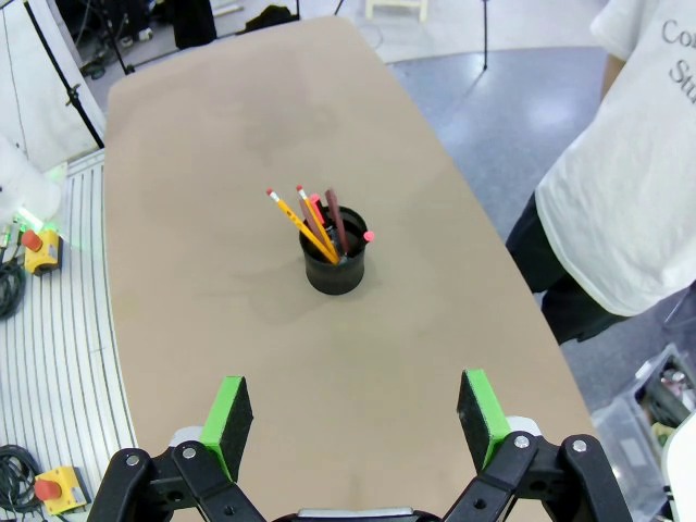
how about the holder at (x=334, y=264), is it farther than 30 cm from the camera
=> yep
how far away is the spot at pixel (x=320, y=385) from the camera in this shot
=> 49.1 cm
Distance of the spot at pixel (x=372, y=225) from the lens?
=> 58.8 cm
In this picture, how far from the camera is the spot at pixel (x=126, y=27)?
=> 218.6 cm
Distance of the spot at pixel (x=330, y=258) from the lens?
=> 48.9 cm
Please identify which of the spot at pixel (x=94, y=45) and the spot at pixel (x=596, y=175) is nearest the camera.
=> the spot at pixel (x=596, y=175)
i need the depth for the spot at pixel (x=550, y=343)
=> 51.0 cm
